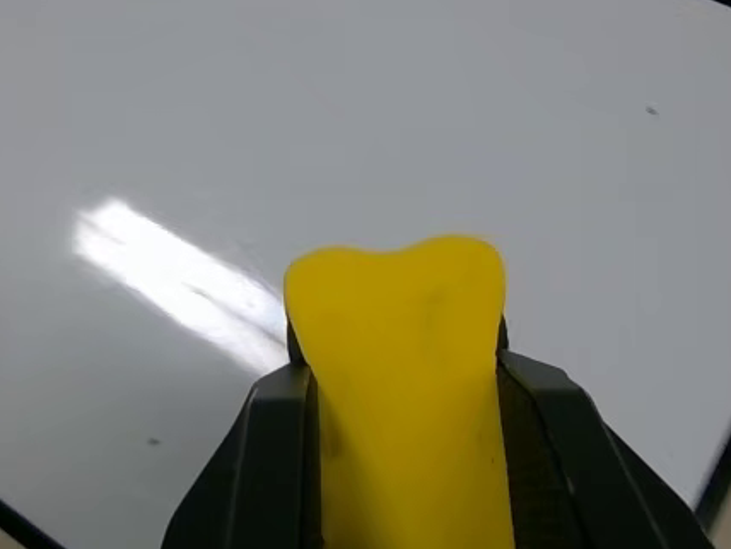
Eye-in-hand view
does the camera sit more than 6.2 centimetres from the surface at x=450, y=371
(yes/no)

Yes

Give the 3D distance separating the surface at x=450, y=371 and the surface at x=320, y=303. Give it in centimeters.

2

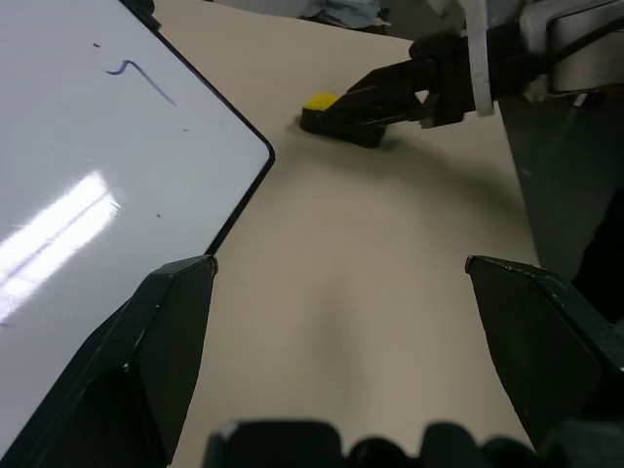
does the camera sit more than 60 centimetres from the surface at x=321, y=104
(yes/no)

No

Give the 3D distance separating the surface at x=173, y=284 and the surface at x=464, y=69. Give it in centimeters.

25

